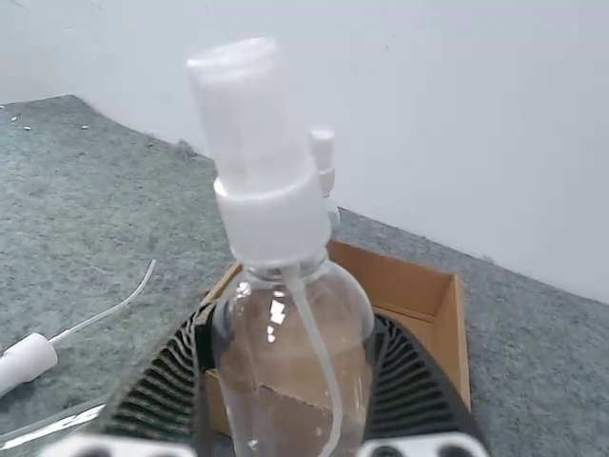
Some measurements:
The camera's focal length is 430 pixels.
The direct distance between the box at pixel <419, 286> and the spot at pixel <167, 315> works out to 7.6 inches.
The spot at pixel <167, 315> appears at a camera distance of 12.3 inches.
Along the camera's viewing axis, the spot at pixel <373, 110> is 18.3 inches out.
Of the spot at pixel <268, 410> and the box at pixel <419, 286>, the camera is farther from the box at pixel <419, 286>.
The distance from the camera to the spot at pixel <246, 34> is 19.5 inches.
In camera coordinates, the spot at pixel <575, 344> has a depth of 14.4 inches.
